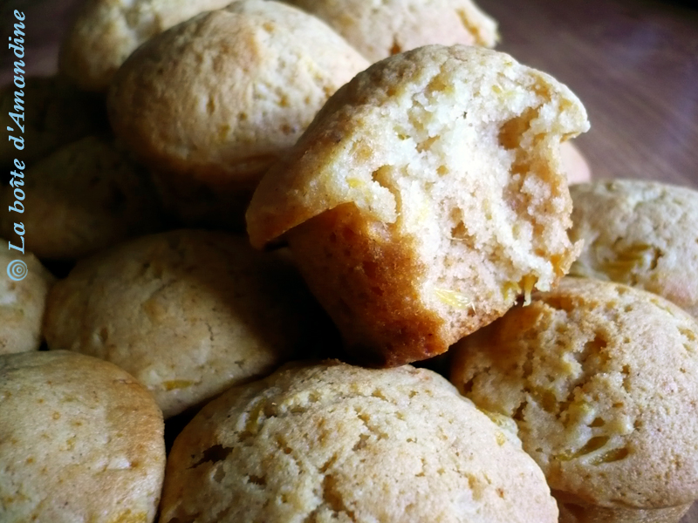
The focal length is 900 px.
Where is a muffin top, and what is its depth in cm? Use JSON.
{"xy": [184, 314], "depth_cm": 17.7}
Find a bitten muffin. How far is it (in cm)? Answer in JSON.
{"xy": [427, 197], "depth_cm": 16.3}
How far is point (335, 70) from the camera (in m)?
0.191
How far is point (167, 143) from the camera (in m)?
0.183
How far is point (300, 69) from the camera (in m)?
0.188
